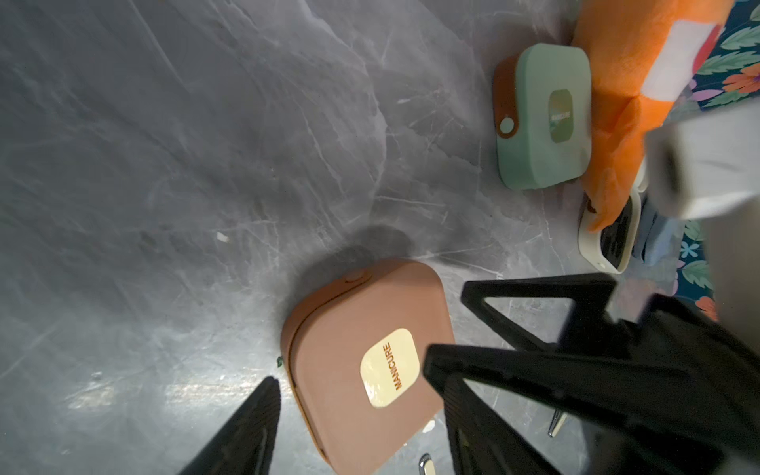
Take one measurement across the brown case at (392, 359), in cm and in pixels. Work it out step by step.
Real size ≈ 10.3 cm
Opposite edges: (296, 400), (452, 334)
Size in the image = √((452 - 296)² + (400 - 334)²) = 169 px
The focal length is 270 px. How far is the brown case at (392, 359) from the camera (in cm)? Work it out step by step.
Distance from the camera = focal length · real size / size in the image = 270 · 10.3 / 169 = 16.5 cm
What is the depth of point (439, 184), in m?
0.205
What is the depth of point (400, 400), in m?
0.163
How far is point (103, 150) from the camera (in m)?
0.112
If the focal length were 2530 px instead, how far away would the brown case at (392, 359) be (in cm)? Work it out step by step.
Distance from the camera = focal length · real size / size in the image = 2530 · 10.3 / 169 = 154.2 cm
